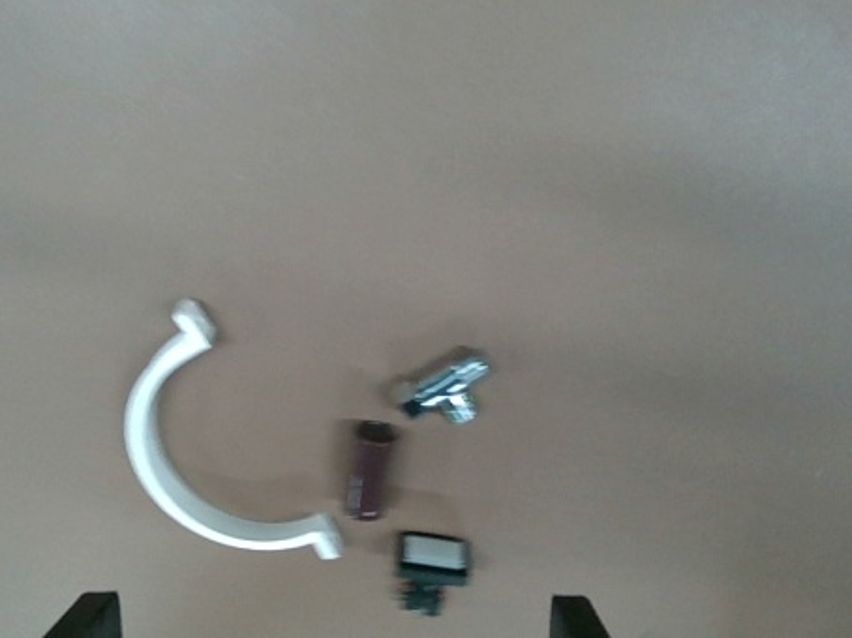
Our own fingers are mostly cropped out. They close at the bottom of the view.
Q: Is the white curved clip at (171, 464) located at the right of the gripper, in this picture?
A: No.
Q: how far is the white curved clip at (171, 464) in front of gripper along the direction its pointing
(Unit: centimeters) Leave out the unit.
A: 34.1
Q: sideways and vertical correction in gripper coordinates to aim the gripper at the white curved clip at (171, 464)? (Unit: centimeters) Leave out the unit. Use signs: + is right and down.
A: [-13.7, 4.0]
